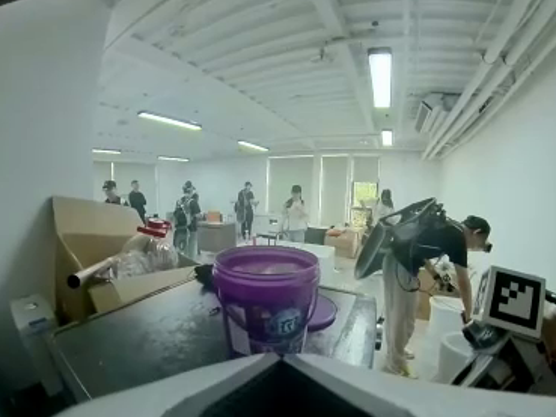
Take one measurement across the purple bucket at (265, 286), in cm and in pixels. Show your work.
Real span ≈ 13.5 cm
Edge pixels: (220, 301), (315, 301)
Apparent span = 315 - 220 = 95 px
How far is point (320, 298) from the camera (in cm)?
55.6
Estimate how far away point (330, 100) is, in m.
2.906
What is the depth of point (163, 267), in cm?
85.8
